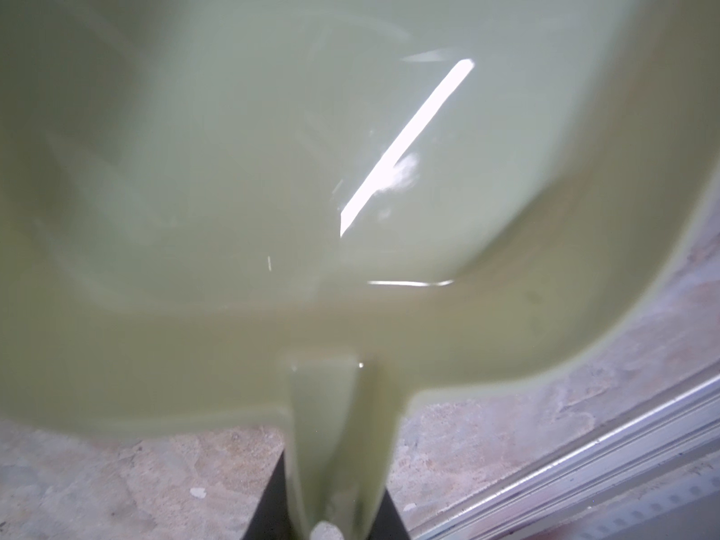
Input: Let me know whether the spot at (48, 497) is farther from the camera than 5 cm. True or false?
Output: True
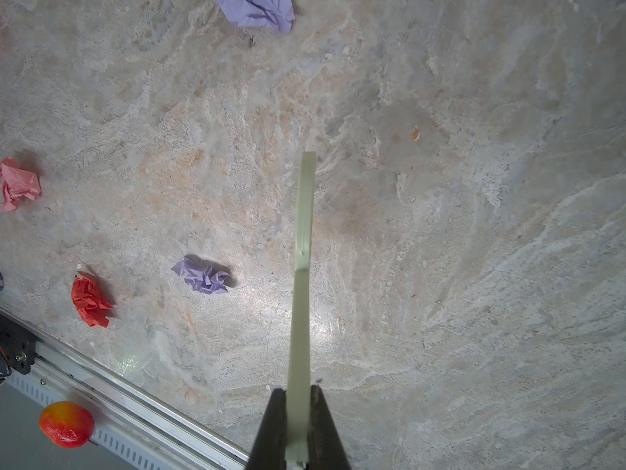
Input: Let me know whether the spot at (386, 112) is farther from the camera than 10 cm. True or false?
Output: True
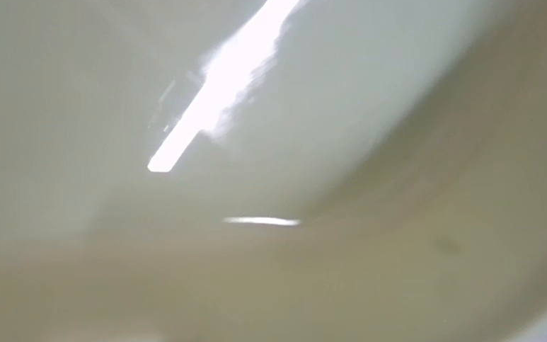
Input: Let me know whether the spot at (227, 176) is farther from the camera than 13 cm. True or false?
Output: False
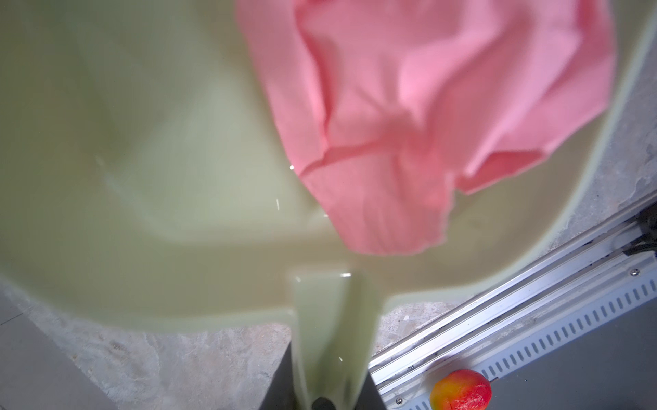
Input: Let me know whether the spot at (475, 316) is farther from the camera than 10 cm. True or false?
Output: True
